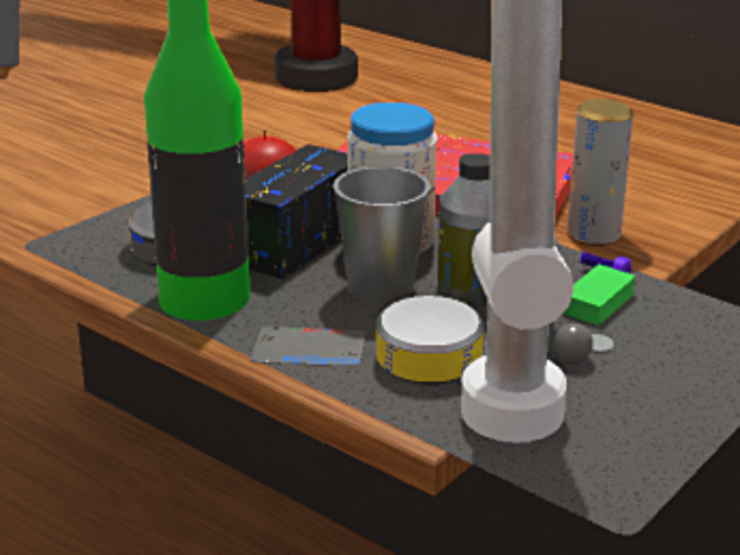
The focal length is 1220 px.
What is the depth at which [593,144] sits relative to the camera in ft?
3.642

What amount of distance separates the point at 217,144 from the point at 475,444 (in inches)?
12.20

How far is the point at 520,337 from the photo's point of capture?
0.856 m

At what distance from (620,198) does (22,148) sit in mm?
655

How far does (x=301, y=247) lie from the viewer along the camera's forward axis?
43.81 inches

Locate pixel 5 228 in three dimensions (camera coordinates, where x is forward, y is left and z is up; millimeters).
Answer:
(1194, 342, 48)

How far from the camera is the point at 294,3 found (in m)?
1.513

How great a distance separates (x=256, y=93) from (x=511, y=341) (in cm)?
76.4

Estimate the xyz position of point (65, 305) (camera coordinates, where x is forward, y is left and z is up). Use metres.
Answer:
(1.096, 0.262, -0.023)

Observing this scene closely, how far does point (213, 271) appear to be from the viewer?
1.021 meters

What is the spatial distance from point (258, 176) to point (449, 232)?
196mm

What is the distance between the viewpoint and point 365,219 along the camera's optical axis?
1016 millimetres

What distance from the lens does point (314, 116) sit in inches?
57.50

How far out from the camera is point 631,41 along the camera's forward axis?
1498 millimetres

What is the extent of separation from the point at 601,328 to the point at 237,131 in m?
0.343

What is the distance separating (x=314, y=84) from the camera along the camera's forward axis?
1527 mm

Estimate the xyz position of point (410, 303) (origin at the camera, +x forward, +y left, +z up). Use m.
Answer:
(0.993, -0.033, -0.021)
